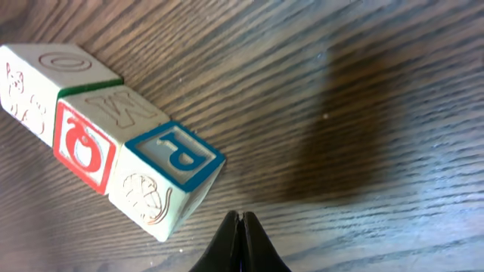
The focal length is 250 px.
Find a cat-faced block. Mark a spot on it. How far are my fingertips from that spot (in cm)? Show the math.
Where the fingertips would meet: pixel (239, 224), depth ≈ 9.5 cm
Cat-faced block: pixel (169, 167), depth ≈ 8.9 cm
Ahead = object depth - fingertip depth = 8.9 - 9.5 = -0.6 cm
Right of the fingertips ≈ -2.5 cm
Down from the fingertips ≈ -2.3 cm
Distance = √(ahead² + right² + down²) = √((-0.6)² + (-2.5)² + (-2.3)²) = 3.4 cm
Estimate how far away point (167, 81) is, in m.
0.104
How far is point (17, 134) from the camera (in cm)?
16.6
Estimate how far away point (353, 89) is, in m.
0.077
